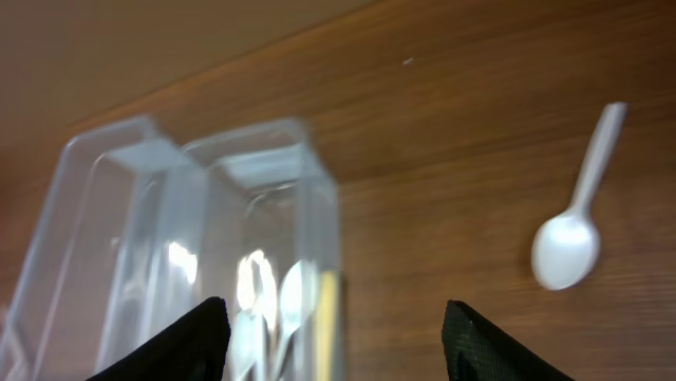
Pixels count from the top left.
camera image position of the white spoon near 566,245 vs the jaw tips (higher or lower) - higher
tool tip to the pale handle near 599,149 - 29.0cm
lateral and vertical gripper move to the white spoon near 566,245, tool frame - right by 17.1cm, down by 7.1cm
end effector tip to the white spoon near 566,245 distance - 23.4cm
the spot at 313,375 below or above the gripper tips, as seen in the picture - below
